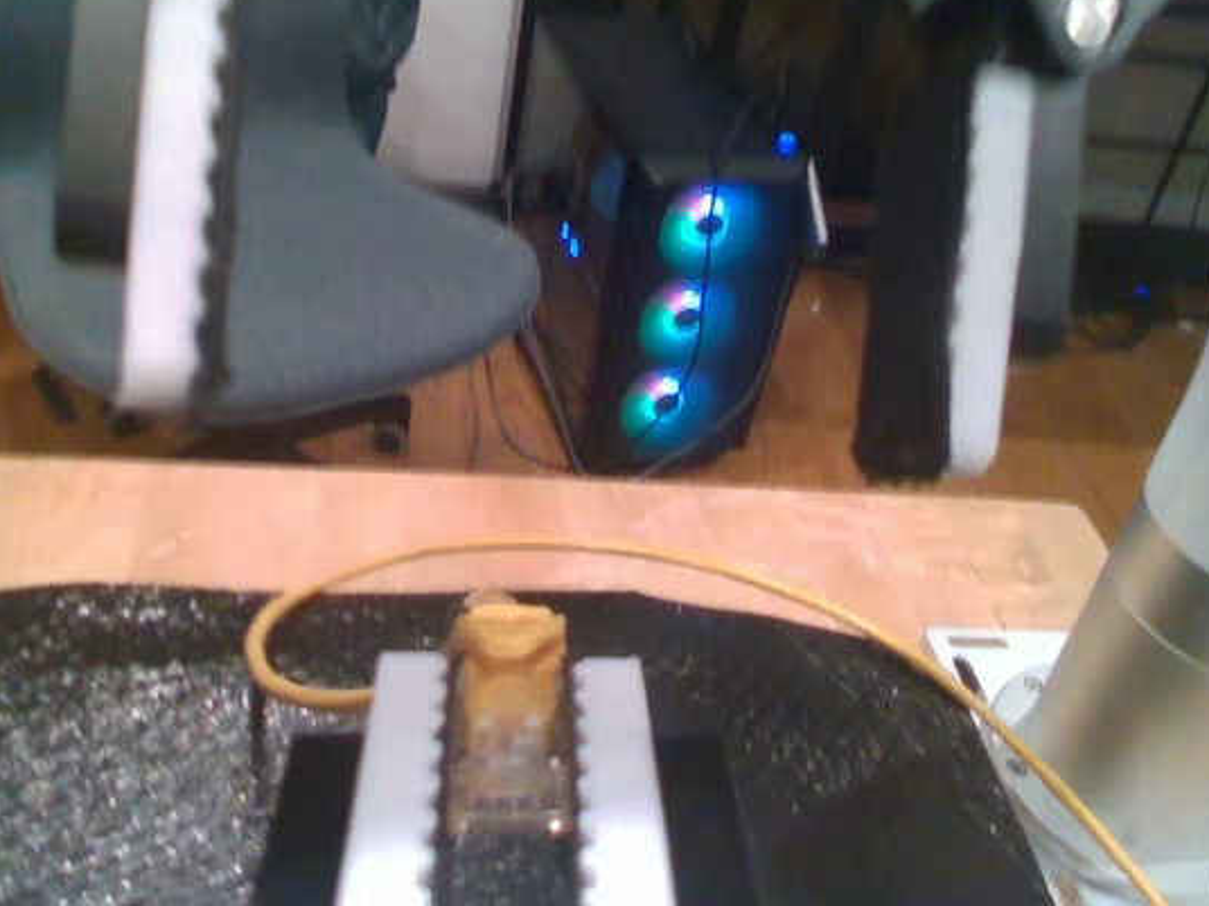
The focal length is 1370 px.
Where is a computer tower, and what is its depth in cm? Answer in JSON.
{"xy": [668, 212], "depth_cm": 167.2}
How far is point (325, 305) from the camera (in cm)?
132.3
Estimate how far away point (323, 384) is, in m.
1.240
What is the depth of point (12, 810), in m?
0.437
